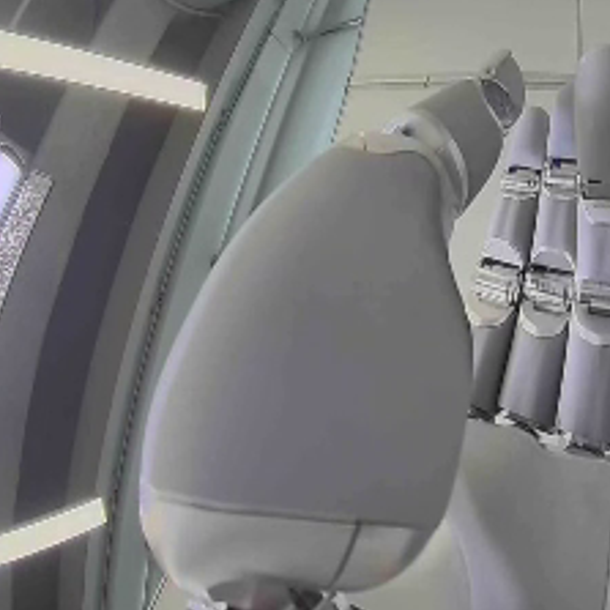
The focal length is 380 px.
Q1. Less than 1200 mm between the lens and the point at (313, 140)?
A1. Nope.

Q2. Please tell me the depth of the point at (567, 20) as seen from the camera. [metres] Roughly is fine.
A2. 0.90 m.

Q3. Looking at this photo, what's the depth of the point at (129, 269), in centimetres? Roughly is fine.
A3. 174 cm.

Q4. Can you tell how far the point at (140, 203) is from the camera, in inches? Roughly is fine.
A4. 72 in.

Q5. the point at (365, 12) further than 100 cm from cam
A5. Yep.

